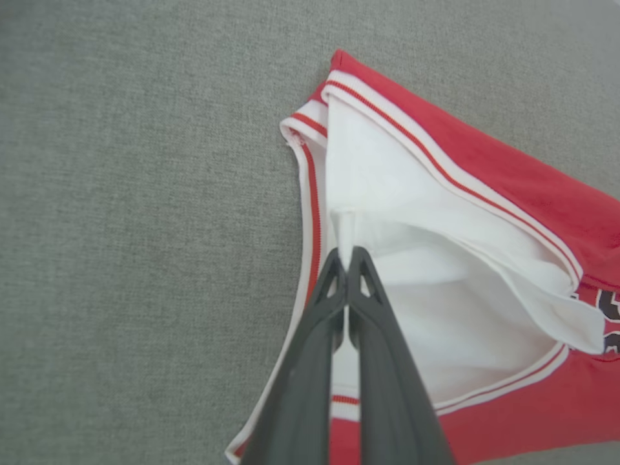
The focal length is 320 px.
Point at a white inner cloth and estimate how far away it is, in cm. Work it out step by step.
Location: (477, 283)
Opposite edges: (344, 102), (525, 369)
Size in the image = sqrt((525 - 344)**2 + (369 - 102)**2) = 323 px
Actual size ~ 15.7 cm
Depth = focal length * actual size / size in the image = 320 * 15.7 / 323 = 15.6 cm
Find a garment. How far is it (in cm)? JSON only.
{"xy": [578, 323], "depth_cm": 16.0}
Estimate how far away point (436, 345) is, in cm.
14.6
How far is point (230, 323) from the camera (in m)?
0.13
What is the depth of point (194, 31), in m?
0.14
